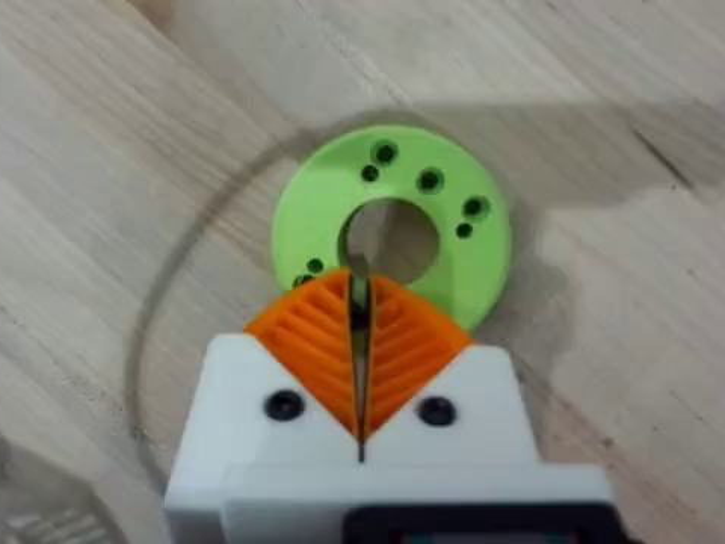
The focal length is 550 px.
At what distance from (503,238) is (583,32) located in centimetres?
8.1

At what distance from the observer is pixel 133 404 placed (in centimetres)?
24.2

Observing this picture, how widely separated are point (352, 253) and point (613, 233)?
3.95 inches

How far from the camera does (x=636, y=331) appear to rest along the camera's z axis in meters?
0.221

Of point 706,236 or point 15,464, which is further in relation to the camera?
point 15,464

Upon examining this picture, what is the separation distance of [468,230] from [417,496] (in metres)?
0.113

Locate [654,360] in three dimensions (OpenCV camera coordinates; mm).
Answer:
(115, 35, 223)

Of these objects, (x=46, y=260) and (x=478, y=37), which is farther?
(x=46, y=260)

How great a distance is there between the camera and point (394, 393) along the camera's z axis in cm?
14.7

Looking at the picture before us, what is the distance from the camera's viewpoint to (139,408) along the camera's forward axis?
0.794 feet

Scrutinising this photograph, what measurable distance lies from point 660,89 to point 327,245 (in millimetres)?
134

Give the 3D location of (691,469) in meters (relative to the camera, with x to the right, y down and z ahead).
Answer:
(0.134, 0.080, 0.230)

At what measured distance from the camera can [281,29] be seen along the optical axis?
207 millimetres

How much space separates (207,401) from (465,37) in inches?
6.14

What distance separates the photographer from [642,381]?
0.225 meters

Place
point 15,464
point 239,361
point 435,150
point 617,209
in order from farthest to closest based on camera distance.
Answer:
1. point 15,464
2. point 617,209
3. point 435,150
4. point 239,361

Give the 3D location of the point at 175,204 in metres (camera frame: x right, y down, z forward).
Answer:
(-0.076, -0.028, 0.223)

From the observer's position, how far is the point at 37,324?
0.779 feet

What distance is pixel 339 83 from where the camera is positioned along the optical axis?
0.688ft

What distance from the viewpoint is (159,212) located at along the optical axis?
8.82 inches

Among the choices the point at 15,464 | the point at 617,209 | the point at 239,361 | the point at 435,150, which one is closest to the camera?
the point at 239,361

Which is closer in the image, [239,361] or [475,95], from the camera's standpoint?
[239,361]

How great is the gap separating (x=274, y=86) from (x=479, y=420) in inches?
5.76
